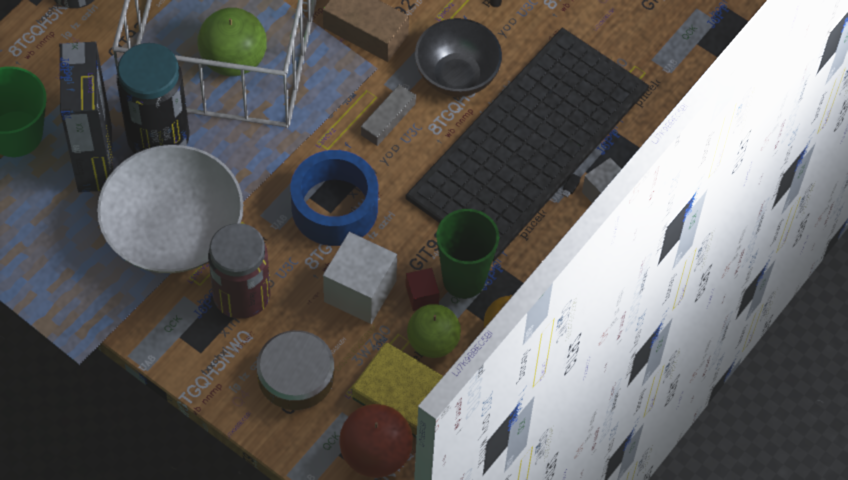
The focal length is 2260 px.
- What depth would a depth sensor at the camera report for the surface at x=349, y=155? In meters, please. Number only.
= 2.60
- What depth would a depth sensor at the camera report for the box located at x=85, y=115? In meters, please. Number only.
= 2.47
- What depth would a depth sensor at the camera report for the block located at x=388, y=115? In meters, please. Number only.
= 2.65
- What depth would a depth sensor at the camera report for the plug located at x=571, y=185? In meters, please. Number only.
= 2.63
- What depth would a depth sensor at the camera report for the can located at x=295, y=370? In meters, please. Number only.
= 2.48
